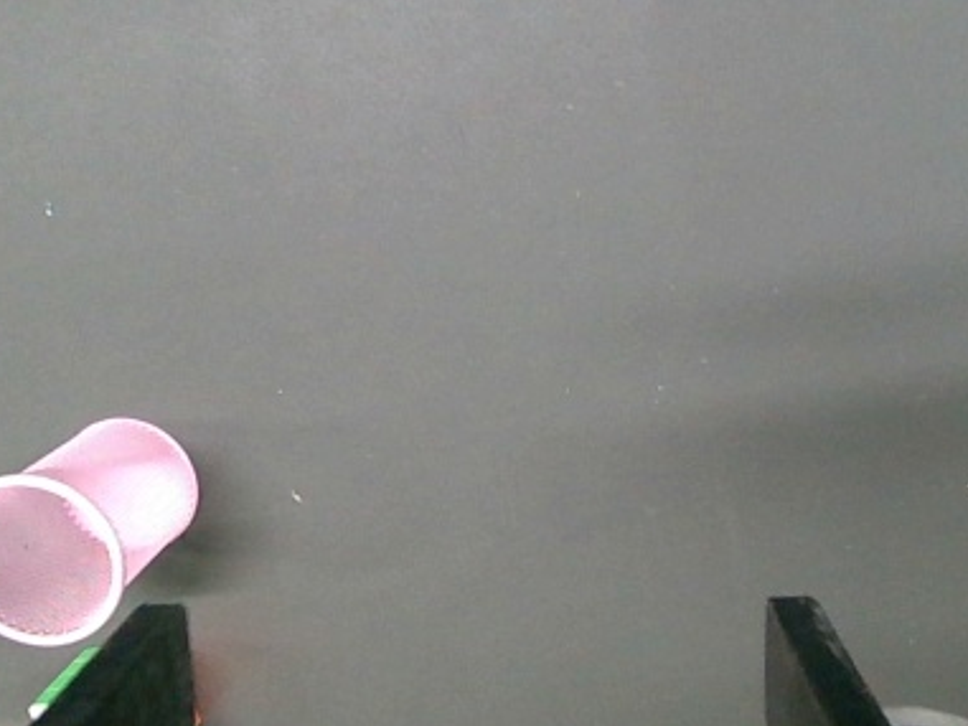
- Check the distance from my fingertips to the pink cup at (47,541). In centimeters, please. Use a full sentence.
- Measured at the fingertips, my distance to the pink cup at (47,541) is 43cm.
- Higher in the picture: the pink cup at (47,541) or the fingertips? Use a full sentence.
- In the picture, the pink cup at (47,541) appears higher than the fingertips.
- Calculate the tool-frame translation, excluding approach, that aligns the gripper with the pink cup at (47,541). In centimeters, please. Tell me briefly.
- Move 25cm left and 10cm down.
